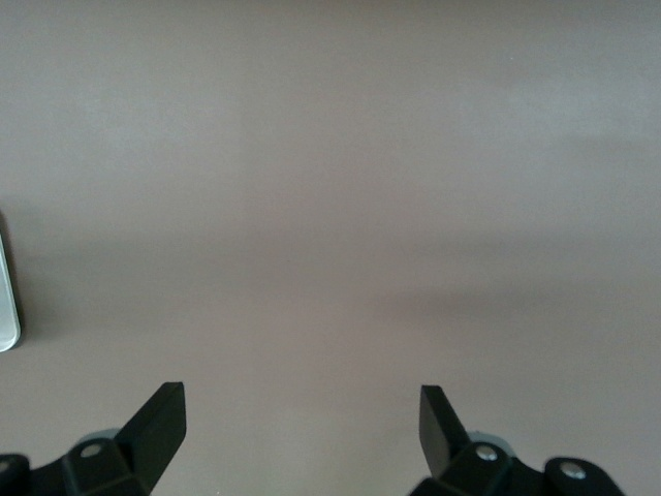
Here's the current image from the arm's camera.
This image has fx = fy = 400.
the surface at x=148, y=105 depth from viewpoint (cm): 51.8
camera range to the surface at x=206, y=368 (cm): 59.8
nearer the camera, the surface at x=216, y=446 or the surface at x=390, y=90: surface at x=390, y=90
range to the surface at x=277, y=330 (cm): 58.9
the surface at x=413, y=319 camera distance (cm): 59.2
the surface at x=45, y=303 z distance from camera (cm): 56.9
